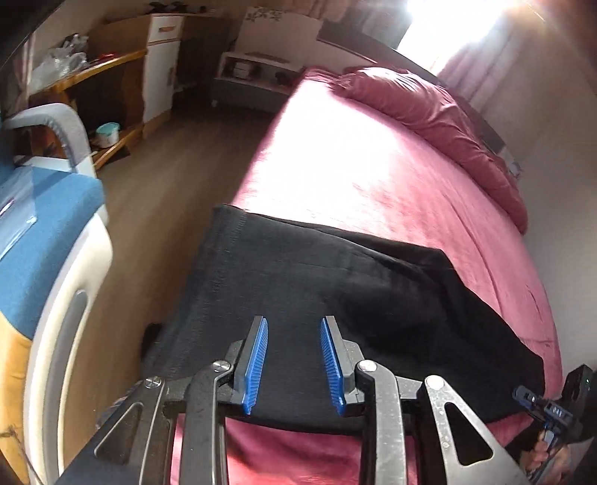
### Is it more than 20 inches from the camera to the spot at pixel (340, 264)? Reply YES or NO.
NO.

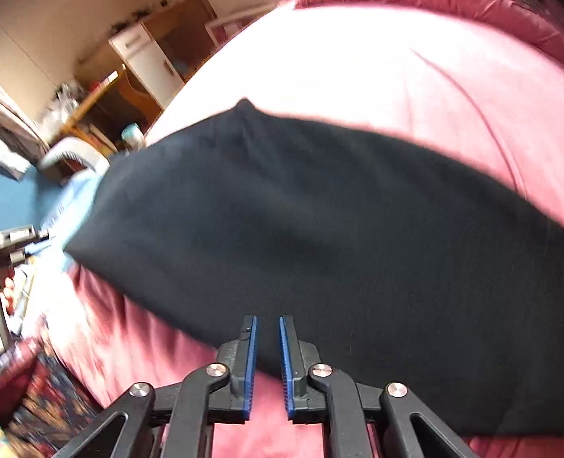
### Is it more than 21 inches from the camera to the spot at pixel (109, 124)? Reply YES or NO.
YES.

